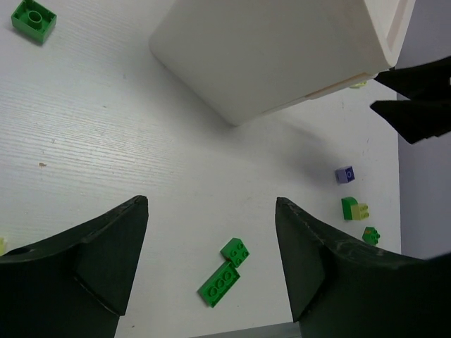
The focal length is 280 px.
**A crop window is centered on the dark green lego near (235, 253). To re-center it on the purple lego near (343, 174), which way should it slide, left or right?**
right

**If we want the dark green lego near (235, 253) and the purple lego near (343, 174) less likely to touch, which way should the dark green lego near (235, 253) be nudged sideways in the picture, right or left?**
left

